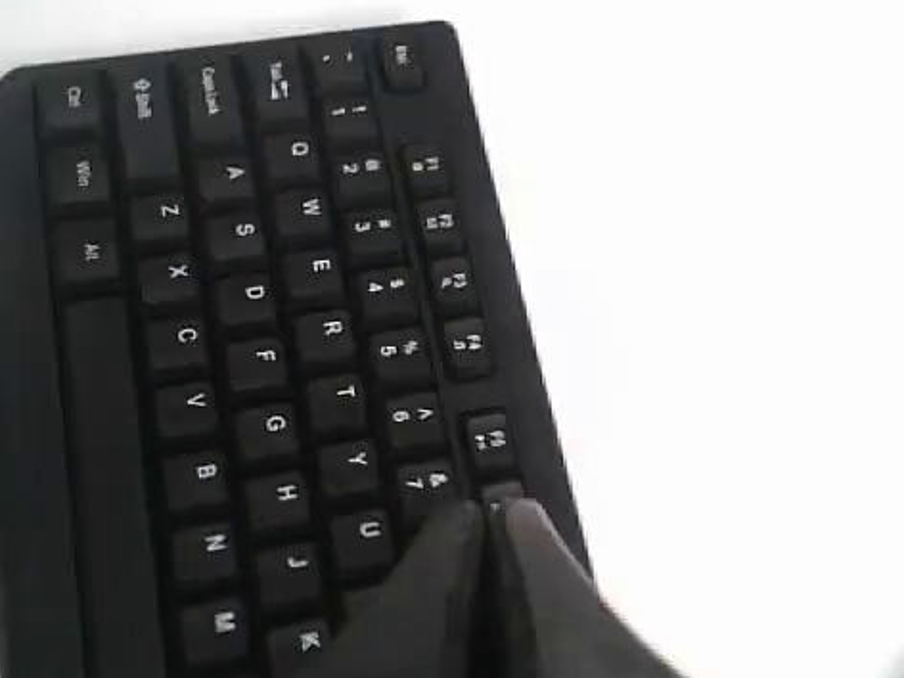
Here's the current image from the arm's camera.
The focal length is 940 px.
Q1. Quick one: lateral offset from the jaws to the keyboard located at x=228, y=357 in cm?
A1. left: 6.4

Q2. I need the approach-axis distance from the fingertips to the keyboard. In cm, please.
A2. 13.0

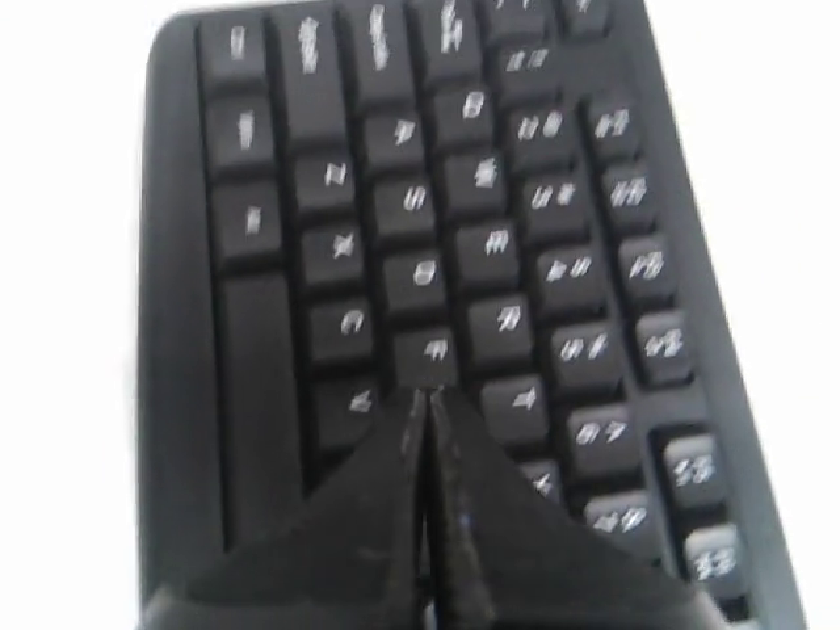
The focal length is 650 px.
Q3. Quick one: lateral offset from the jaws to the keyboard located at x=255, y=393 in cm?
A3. left: 3.9

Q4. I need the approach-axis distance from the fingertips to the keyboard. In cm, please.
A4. 3.0

